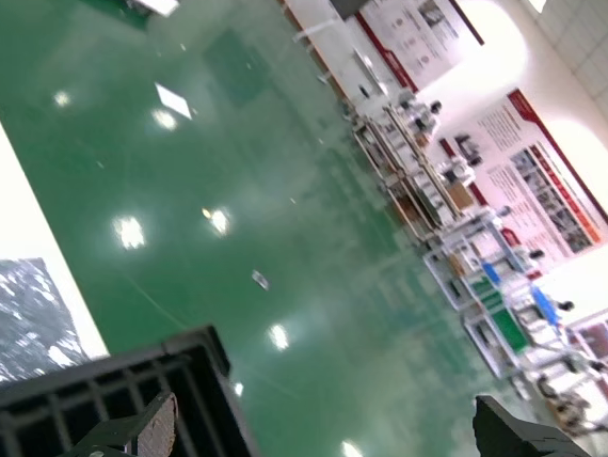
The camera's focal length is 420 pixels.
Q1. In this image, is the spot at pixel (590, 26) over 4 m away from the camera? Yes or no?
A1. yes

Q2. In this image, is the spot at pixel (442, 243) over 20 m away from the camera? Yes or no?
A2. no

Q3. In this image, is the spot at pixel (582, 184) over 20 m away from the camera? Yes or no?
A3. no

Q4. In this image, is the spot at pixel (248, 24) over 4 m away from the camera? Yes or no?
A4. yes

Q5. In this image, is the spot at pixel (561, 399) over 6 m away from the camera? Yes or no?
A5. no

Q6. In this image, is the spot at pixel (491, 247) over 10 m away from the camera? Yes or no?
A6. no

